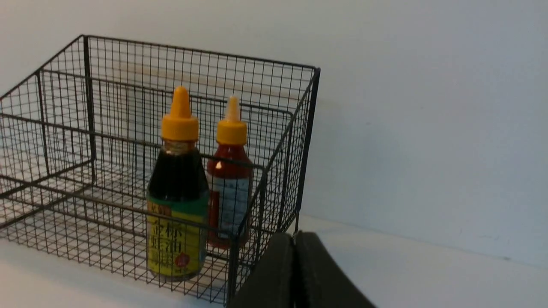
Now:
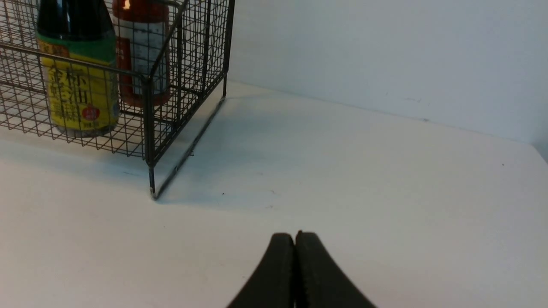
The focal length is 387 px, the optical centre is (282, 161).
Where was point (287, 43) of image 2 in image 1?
[357, 182]
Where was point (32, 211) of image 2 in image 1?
out of view
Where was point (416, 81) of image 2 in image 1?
[494, 218]
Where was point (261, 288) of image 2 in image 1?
on the gripper
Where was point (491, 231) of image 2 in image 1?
out of view
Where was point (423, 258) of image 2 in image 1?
out of view
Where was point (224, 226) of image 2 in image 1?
out of view
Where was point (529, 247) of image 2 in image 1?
out of view
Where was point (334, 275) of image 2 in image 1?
on the gripper
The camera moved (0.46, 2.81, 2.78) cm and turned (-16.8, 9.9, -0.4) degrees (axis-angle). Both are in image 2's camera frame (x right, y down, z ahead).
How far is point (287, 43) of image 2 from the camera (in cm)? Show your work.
Same point in image 1: (357, 182)
Lens distortion: small
Without the rotation = (357, 182) rotated by (16.8, -9.9, 0.4) degrees = (290, 67)
Disparity in y = 67 - 43 = 24 px
Pixels from centre = 67 - 161 = -94 px
Depth = (focal length * move down - pixels from centre * move ahead) / disparity = (387 * 2.81 - (-94) * 2.78) / 24 = (1087.47 - (-261.32)) / 24 = 1348.79 / 24 = 56.2 cm
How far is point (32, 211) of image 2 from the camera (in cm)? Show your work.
Same point in image 1: out of view, so can't triangulate
Estimated depth: about 32.0 cm
